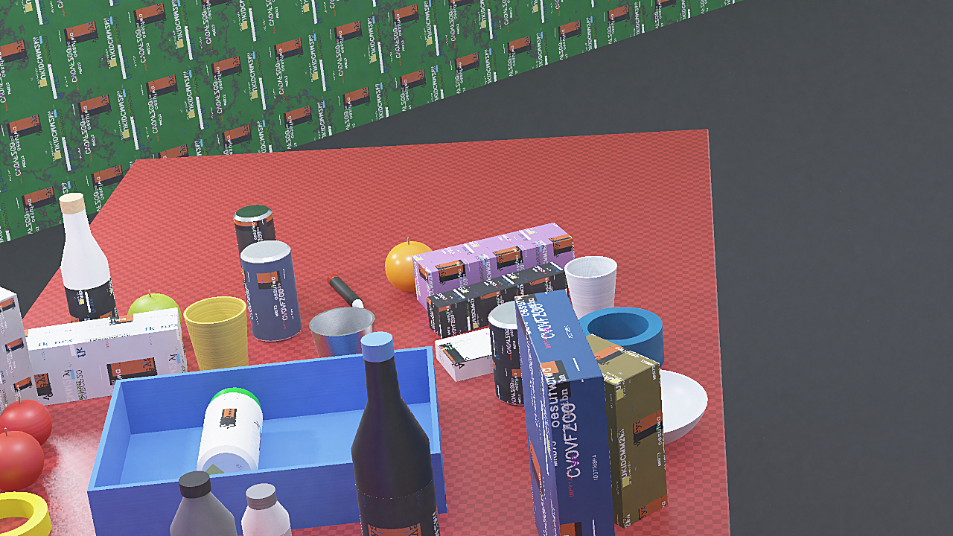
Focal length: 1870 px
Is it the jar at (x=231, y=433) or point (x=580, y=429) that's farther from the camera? The jar at (x=231, y=433).
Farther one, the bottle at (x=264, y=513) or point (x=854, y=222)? Point (x=854, y=222).
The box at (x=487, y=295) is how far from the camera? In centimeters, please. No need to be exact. 243 cm.
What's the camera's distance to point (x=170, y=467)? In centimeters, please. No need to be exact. 217 cm.
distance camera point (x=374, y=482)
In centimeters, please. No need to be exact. 177 cm.
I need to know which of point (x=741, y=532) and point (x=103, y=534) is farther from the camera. Point (x=741, y=532).
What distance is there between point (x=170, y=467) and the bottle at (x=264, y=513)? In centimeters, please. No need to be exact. 32 cm.
